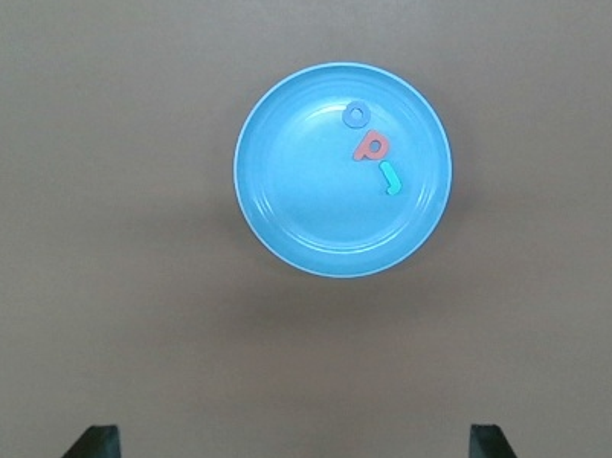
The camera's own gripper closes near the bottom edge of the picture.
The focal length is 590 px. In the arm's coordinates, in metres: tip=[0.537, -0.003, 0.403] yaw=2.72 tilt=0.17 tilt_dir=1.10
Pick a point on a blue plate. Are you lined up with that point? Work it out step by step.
Blue plate: pixel (341, 153)
Where the gripper would land: (326, 172)
Gap right in the image ≈ 0.014 m
Gap up in the image ≈ 0.017 m
Image right, in the arm's axes = (cos(yaw), sin(yaw)) = (cos(2.72), sin(2.72)) = (-0.912, 0.409)
Image up, in the arm's axes = (-sin(yaw), cos(yaw)) = (-0.409, -0.912)
Move = gap right · image right + gap up · image up = 0.014 · (-0.912, 0.409) + 0.017 · (-0.409, -0.912) = (-0.020, -0.010) m
Target = tip + move = (0.537, -0.003) + (-0.020, -0.010) = (0.517, -0.013) m
Distance to move = √((-0.020)² + (-0.010)²) = 0.022 m
Lined up (within 0.02 m)? 0.022 ≥ 0.02, so no
